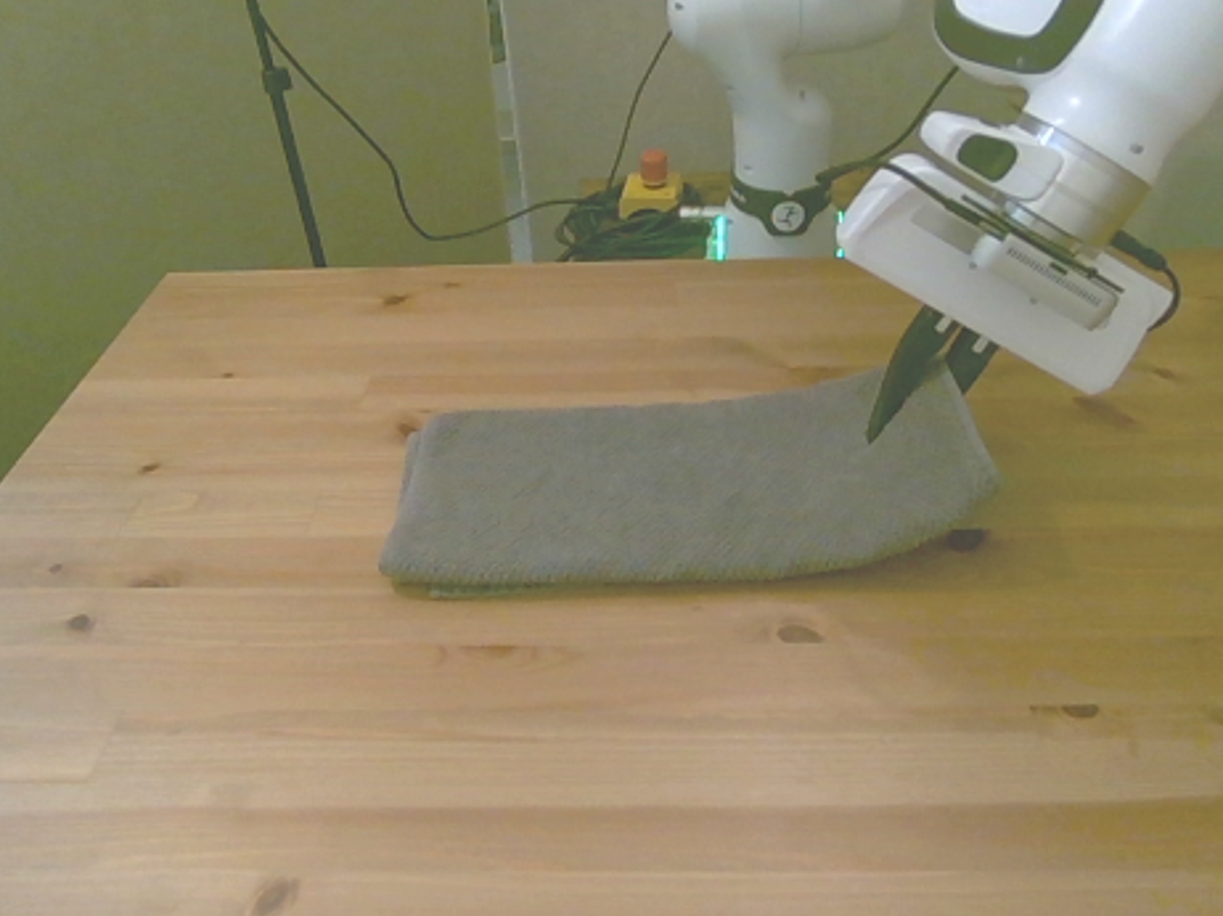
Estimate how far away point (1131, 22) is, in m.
0.57
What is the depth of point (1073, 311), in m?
0.64
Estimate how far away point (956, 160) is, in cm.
59.7
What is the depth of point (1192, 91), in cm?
56.6
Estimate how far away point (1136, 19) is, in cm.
56.7
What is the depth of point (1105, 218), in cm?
59.3
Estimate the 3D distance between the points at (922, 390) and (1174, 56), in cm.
23.8
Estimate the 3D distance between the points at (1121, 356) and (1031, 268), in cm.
8.1
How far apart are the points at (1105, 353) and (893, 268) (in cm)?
14.2
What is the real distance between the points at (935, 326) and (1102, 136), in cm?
14.6
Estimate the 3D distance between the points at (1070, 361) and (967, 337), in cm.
6.4
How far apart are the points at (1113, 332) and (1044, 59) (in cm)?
17.2
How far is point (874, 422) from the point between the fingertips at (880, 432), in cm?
1.3
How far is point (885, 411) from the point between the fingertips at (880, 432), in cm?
2.3
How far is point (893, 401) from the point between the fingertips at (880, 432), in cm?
3.0
